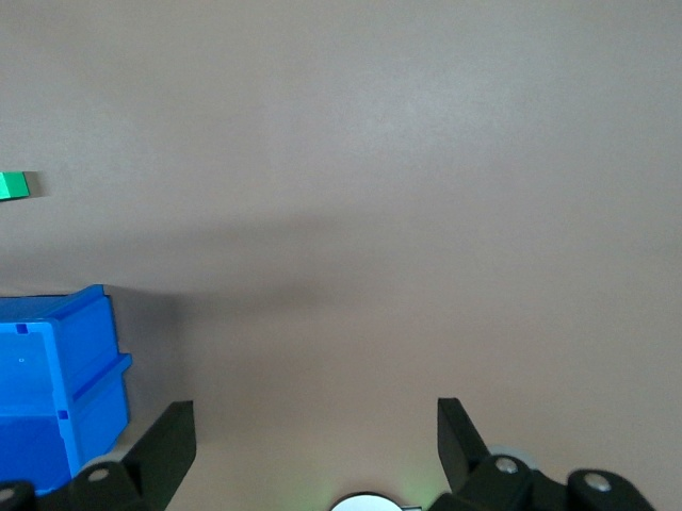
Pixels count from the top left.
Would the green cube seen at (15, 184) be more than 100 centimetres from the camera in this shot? Nope.
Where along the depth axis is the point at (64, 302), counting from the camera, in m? 0.56 metres.
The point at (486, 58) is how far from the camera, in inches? 21 inches.
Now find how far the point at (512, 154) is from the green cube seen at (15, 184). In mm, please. 687 millimetres.
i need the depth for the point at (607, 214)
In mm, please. 573 millimetres.
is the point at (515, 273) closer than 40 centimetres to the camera Nope.
